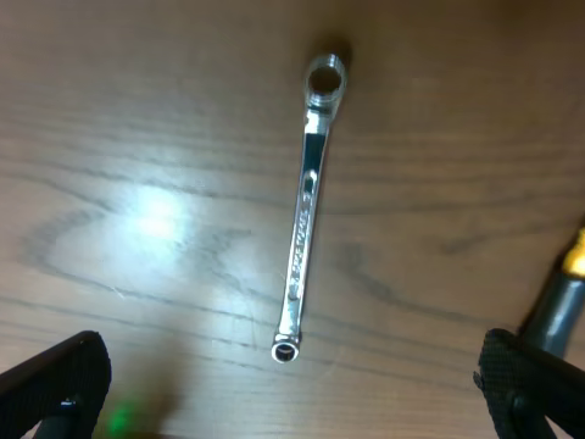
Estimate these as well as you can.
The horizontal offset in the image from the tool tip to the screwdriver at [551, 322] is 0.14 m to the right.
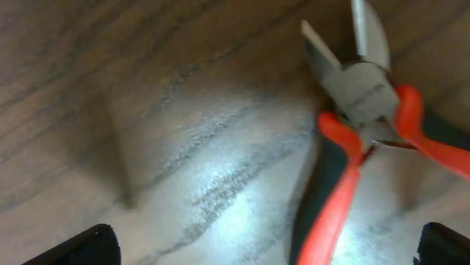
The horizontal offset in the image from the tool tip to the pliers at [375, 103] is 0.03 m to the right.
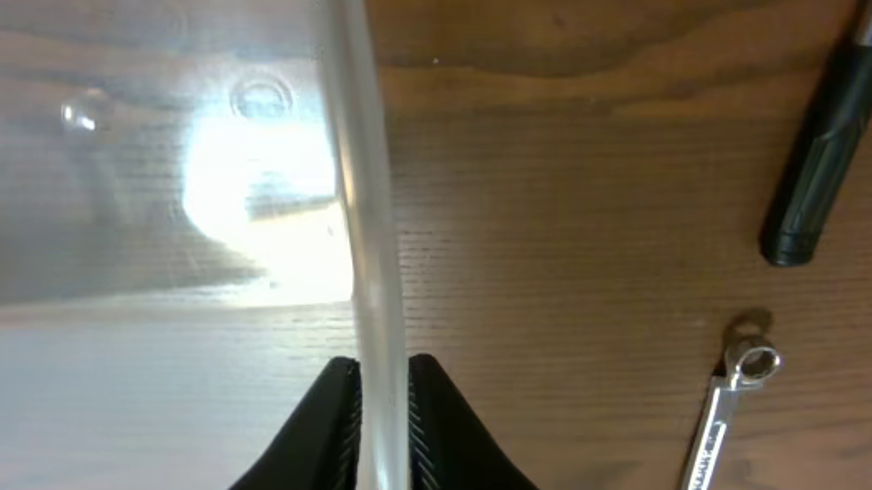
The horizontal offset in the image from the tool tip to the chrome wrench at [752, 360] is 0.16 m to the right.
